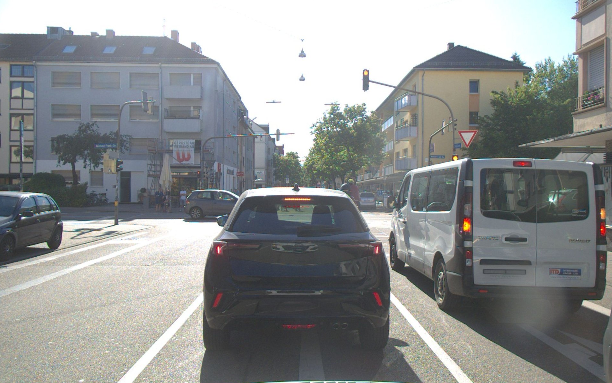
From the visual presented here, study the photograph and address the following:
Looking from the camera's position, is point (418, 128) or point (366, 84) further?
point (418, 128)

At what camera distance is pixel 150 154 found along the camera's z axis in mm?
47004

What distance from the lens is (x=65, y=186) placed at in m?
43.5

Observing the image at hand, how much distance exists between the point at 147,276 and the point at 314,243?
577 centimetres

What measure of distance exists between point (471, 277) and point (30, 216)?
1024 centimetres

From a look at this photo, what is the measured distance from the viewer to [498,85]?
47.1 metres

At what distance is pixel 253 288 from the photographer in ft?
14.7

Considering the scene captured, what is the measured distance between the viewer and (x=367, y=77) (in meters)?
22.1

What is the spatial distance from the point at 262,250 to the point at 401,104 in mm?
46337

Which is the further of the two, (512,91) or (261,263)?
(512,91)

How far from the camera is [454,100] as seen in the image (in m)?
47.0

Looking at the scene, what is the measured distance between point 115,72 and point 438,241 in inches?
1778

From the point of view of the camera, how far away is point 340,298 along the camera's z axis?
4.55m

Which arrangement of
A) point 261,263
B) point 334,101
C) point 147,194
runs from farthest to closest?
point 334,101, point 147,194, point 261,263

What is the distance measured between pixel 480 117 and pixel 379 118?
28308 millimetres

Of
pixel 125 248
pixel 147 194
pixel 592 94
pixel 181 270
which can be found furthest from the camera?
pixel 147 194

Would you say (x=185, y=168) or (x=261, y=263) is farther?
(x=185, y=168)

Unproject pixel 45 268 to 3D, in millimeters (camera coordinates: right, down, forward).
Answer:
(-5181, 1466, 10373)

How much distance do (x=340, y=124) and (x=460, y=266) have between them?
162 ft

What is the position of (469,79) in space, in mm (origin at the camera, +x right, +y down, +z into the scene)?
(15007, -9748, 47270)

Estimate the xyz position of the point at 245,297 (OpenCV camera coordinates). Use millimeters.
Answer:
(-532, 888, 4582)

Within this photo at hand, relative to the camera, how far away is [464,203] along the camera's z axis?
6.32 meters

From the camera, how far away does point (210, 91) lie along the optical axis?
4681 cm
